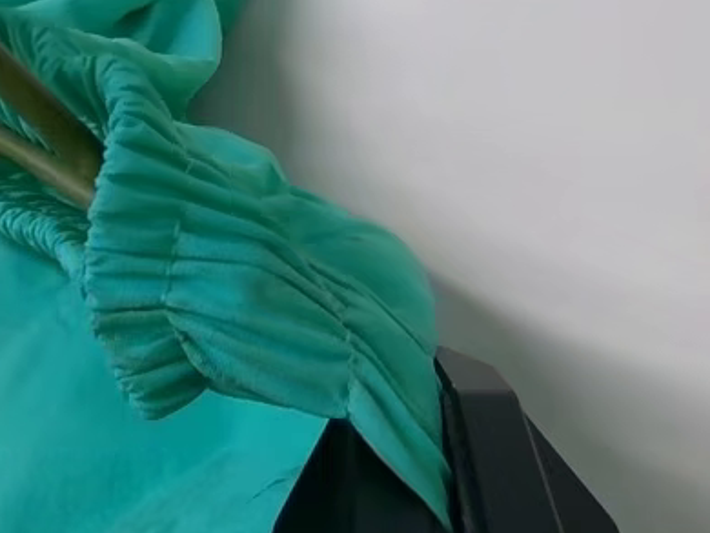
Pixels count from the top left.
- pixel (346, 135) observed depth: 23.0 cm
- depth reading for pixel (217, 317): 7.3 cm
- farther target (pixel (263, 335), pixel (352, 104)): Pixel (352, 104)
